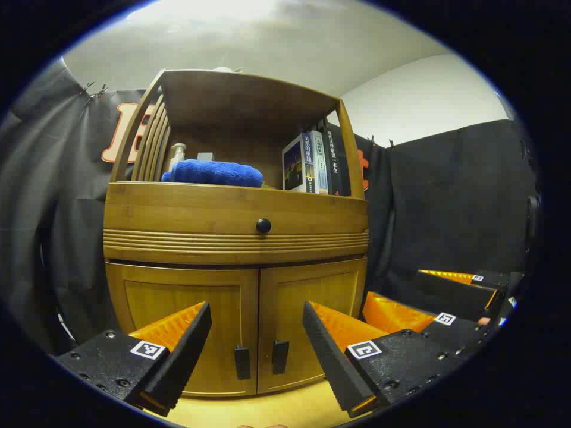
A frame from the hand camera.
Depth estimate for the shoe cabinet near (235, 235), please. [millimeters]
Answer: Somewhere near 289 mm.
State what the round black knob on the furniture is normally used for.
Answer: Pulling the drawer open
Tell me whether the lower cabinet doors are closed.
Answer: Yes, both lower cabinet doors are closed.
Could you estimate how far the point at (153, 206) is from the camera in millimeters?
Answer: Roughly 240 mm.
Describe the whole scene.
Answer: A wooden cabinet with an open shelf, a drawer and two lower doors stands in front of black curtains. A folded blue cloth and several upright books sit on its shelf. Black and orange gripper fingers reach in from the bottom of the view, with more of the same kind at the right.
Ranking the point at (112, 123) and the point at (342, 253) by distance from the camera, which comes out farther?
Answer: The point at (112, 123) is farther.
